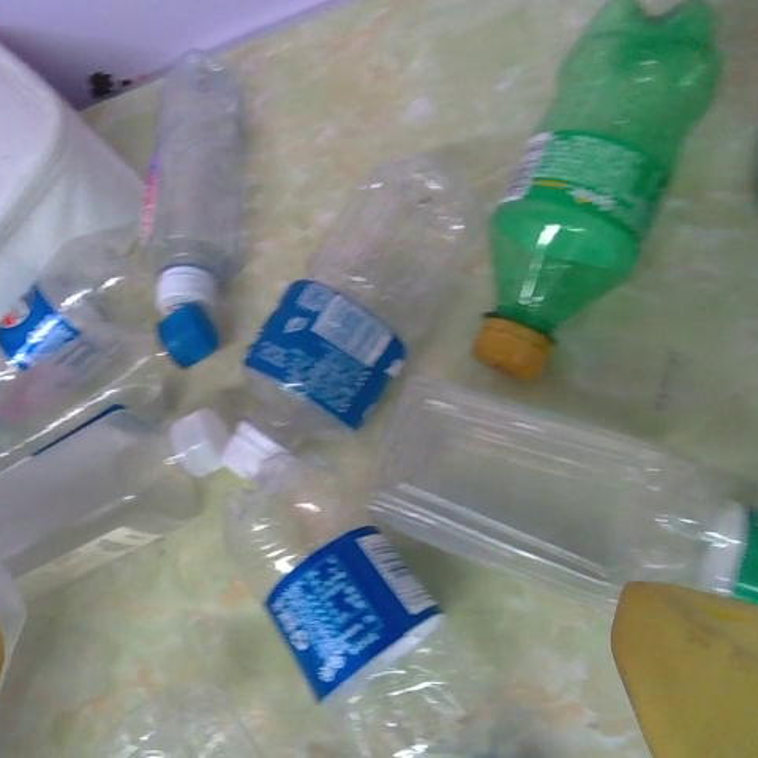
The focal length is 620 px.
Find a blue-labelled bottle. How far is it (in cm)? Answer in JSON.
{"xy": [345, 607], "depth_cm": 21.5}
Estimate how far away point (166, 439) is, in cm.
30.1
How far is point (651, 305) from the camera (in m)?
0.261
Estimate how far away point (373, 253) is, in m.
0.262
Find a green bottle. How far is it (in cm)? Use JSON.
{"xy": [597, 166], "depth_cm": 23.3}
